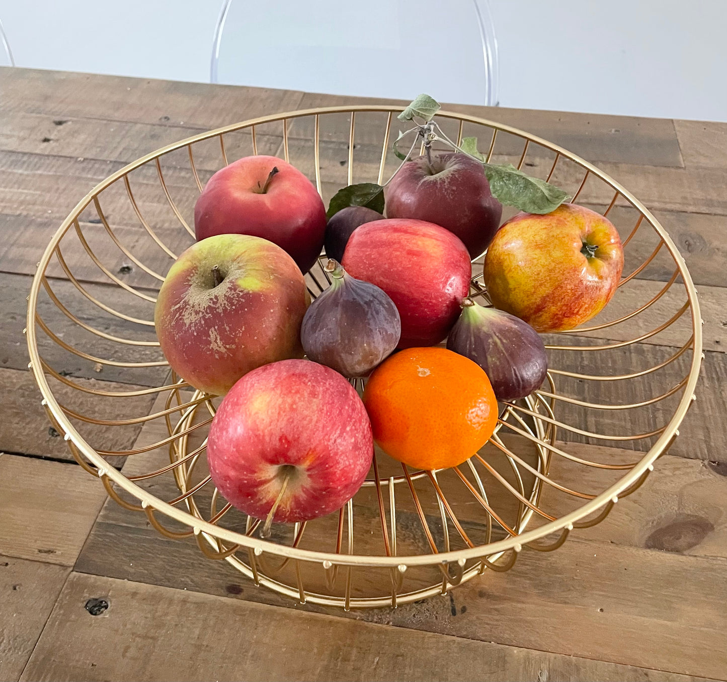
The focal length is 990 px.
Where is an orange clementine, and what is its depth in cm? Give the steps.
Location: (430, 407)
Opposite edges: (365, 389), (494, 424)
Span in pixels = sqrt((494 - 365)**2 + (424 - 389)**2) = 134 px
True span ~ 6.1 cm
Depth = focal length * true span / span in pixels = 990 * 6.1 / 134 = 45.1 cm
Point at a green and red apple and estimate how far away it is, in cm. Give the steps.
Location: (230, 310)
Opposite edges: (173, 368), (285, 252)
Span in pixels = sqrt((285 - 173)**2 + (368 - 252)**2) = 161 px
True span ~ 7.8 cm
Depth = focal length * true span / span in pixels = 990 * 7.8 / 161 = 48.0 cm
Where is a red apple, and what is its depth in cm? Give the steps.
Location: (290, 442)
Opposite edges: (214, 481), (362, 403)
Span in pixels = sqrt((362 - 214)**2 + (481 - 403)**2) = 167 px
True span ~ 7.4 cm
Depth = focal length * true span / span in pixels = 990 * 7.4 / 167 = 43.9 cm
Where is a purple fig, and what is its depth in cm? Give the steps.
Location: (349, 324)
Opposite edges: (335, 261), (355, 375)
Span in pixels = sqrt((355 - 335)**2 + (375 - 261)**2) = 116 px
True span ~ 5.4 cm
Depth = focal length * true span / span in pixels = 990 * 5.4 / 116 = 46.1 cm
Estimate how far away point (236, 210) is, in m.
0.538
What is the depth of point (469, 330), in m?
0.477
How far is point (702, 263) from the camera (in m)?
0.676
